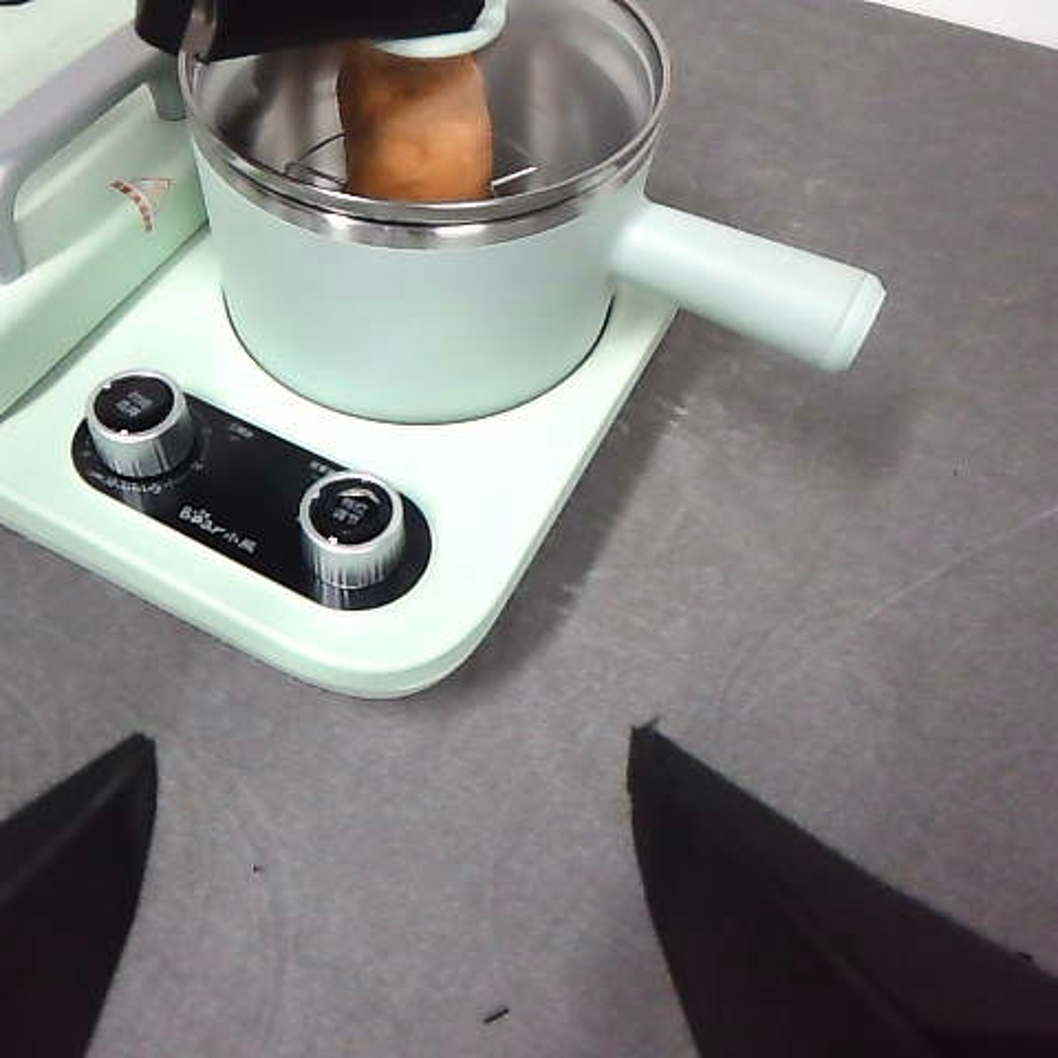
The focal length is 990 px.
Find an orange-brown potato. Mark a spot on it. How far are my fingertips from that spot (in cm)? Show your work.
Where the fingertips would meet: at (396, 764), depth: about 12.3 cm
Orange-brown potato: at (417, 122), depth: about 32.3 cm
Forward = object depth - fingertip depth = 32.3 - 12.3 = 20.0 cm
Right of the fingertips: about 0.9 cm
Down from the fingertips: about -16.0 cm
Straight-line distance = sqrt(forward^2 + right^2 + down^2) = sqrt(20.0^2 + 0.9^2 + (-16.0)^2) = 25.6 cm
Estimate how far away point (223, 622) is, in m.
0.32
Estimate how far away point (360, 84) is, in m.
0.33
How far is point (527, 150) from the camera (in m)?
0.38
